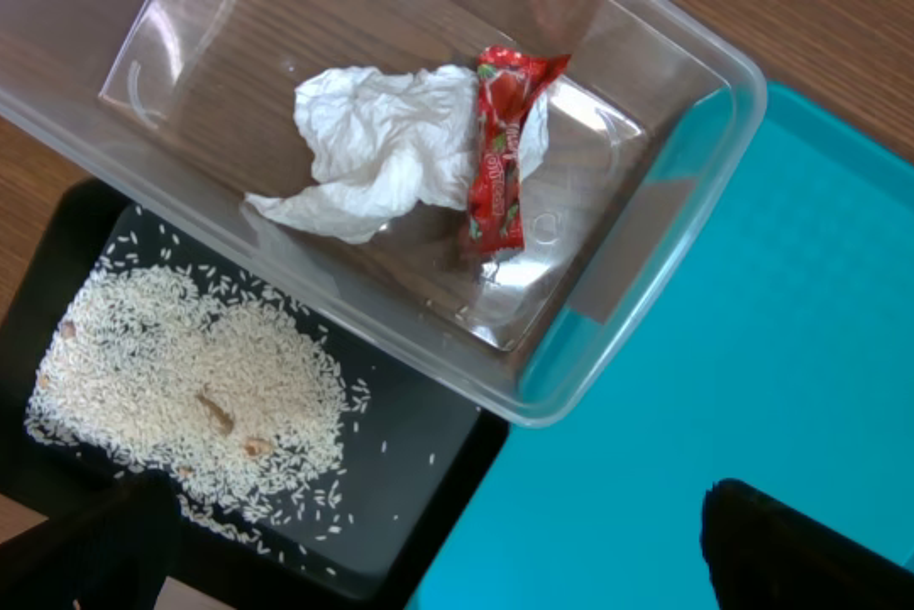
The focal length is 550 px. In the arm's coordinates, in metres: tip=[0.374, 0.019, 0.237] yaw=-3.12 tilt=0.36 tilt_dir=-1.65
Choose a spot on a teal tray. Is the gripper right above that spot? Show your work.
Teal tray: at (789, 382)
Going straight down, the gripper lands at: (428, 346)
Gap right in the image ≈ 0.229 m
Gap up in the image ≈ -0.035 m
Image right, in the arm's axes = (cos(yaw), sin(yaw)) = (cos(-3.12), sin(-3.12)) = (-1.000, -0.022)
Image up, in the arm's axes = (-sin(yaw), cos(yaw)) = (0.022, -1.000)
Move = gap right × image right + gap up × image up = 0.229 × (-1.000, -0.022) + (-0.035) × (0.022, -1.000) = (-0.230, 0.030) m
New position = tip + move = (0.374, 0.019) + (-0.230, 0.030) = (0.144, 0.049) m
Distance to move = √((-0.230)² + 0.030²) = 0.232 m
Lined up (within 0.02 m)? 0.232 ≥ 0.02, so no
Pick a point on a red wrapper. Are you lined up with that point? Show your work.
Red wrapper: at (518, 75)
Going straight down, the gripper lands at: (428, 346)
Gap right in the image ≈ 0.048 m
Gap up in the image ≈ 0.139 m
Image right, in the arm's axes = (cos(yaw), sin(yaw)) = (cos(-3.12), sin(-3.12)) = (-1.000, -0.022)
Image up, in the arm's axes = (-sin(yaw), cos(yaw)) = (0.022, -1.000)
Move = gap right × image right + gap up × image up = 0.048 × (-1.000, -0.022) + 0.139 × (0.022, -1.000) = (-0.045, -0.140) m
New position = tip + move = (0.374, 0.019) + (-0.045, -0.140) = (0.329, -0.121) m
Distance to move = √((-0.045)² + (-0.140)²) = 0.147 m
Lined up (within 0.02 m)? 0.147 ≥ 0.02, so no
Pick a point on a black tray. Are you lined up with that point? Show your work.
Black tray: at (420, 417)
Going straight down, the gripper lands at: (428, 346)
Gap right in the image ≈ -0.003 m
Gap up in the image ≈ -0.060 m
Image right, in the arm's axes = (cos(yaw), sin(yaw)) = (cos(-3.12), sin(-3.12)) = (-1.000, -0.022)
Image up, in the arm's axes = (-sin(yaw), cos(yaw)) = (0.022, -1.000)
Move = gap right × image right + gap up × image up = -0.003 × (-1.000, -0.022) + (-0.060) × (0.022, -1.000) = (0.002, 0.060) m
New position = tip + move = (0.374, 0.019) + (0.002, 0.060) = (0.376, 0.079) m
Distance to move = √(0.002² + 0.060²) = 0.060 m
Lined up (within 0.02 m)? 0.060 ≥ 0.02, so no
